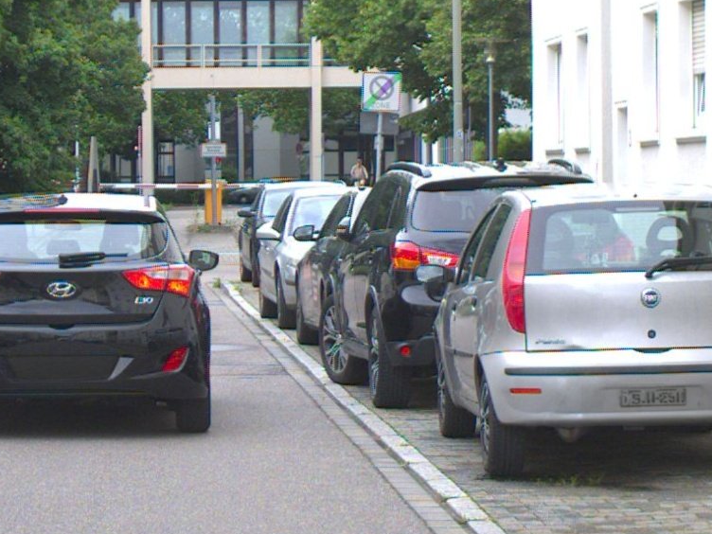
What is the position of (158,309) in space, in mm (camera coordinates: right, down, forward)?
(-1141, 240, 18768)

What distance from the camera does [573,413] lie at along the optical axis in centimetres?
1626

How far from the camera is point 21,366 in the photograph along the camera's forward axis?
60.7 feet

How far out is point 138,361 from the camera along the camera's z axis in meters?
18.6

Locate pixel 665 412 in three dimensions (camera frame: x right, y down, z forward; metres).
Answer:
(1.53, 0.71, 16.24)

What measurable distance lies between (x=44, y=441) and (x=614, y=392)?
4.42 meters

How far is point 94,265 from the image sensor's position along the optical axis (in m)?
18.7

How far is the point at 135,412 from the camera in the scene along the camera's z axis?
19.2 m

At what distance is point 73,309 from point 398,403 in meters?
4.65

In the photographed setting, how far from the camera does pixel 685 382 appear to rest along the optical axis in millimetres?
16171

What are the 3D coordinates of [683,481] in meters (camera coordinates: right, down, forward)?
(1.66, 1.08, 16.70)

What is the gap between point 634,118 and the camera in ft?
133

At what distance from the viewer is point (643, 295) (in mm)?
16309

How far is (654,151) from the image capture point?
4022 centimetres

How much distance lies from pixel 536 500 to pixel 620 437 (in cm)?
122
